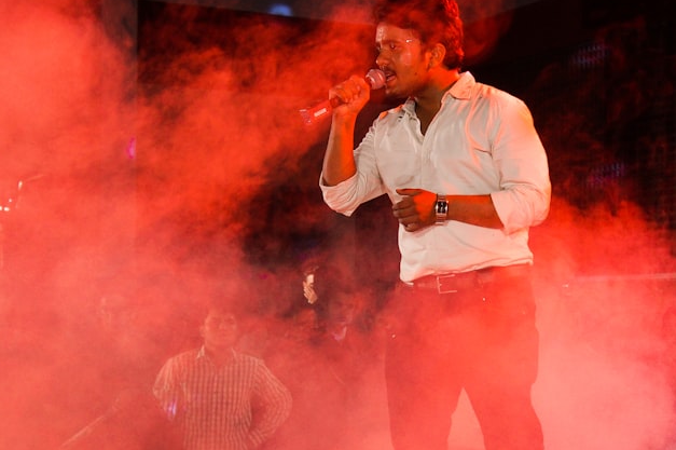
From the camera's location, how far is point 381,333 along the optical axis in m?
6.36

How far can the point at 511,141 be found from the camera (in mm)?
2559

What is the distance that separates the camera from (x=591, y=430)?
20.6 feet

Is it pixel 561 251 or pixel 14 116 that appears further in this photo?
pixel 561 251

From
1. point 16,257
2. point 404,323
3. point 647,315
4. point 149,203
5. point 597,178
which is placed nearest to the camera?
point 404,323

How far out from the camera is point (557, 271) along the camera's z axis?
32.8ft

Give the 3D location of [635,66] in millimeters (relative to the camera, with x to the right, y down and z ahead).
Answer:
(2782, -1480, 10027)

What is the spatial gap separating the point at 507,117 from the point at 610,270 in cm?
761

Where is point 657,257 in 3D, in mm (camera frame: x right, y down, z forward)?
(2940, 297, 9797)

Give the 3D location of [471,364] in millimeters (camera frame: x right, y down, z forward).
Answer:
(324, 337, 2581)

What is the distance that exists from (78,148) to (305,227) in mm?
3669

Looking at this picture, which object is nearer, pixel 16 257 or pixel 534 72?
pixel 16 257

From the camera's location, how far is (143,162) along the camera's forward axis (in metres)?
7.34

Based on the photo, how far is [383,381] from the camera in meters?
6.28

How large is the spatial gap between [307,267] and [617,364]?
206 centimetres

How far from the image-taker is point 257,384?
14.9 ft

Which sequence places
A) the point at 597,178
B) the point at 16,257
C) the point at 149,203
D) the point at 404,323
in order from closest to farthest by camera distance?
the point at 404,323 → the point at 16,257 → the point at 149,203 → the point at 597,178

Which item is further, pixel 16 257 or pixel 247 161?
pixel 247 161

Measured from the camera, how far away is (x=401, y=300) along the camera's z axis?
268 centimetres

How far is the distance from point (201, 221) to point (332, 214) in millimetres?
4840

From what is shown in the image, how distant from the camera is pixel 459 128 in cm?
261

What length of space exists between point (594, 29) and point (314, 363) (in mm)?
5671

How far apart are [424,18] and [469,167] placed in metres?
0.38
